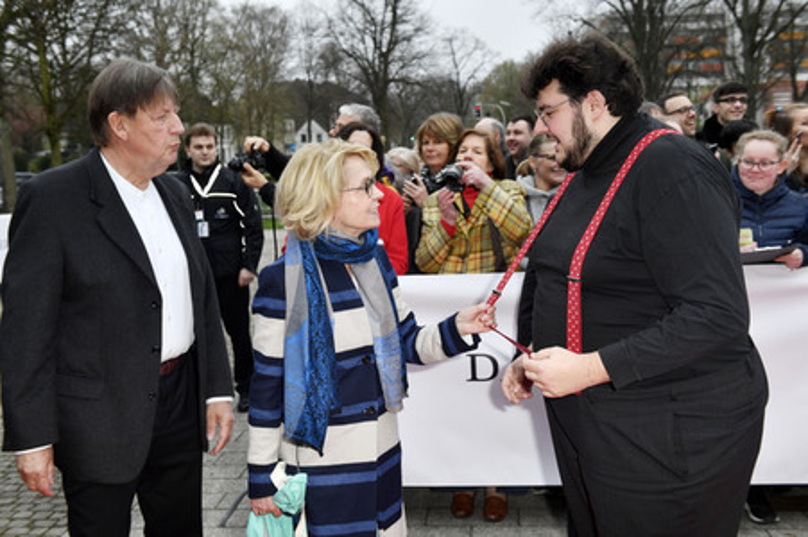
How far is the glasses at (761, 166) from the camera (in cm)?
381.0
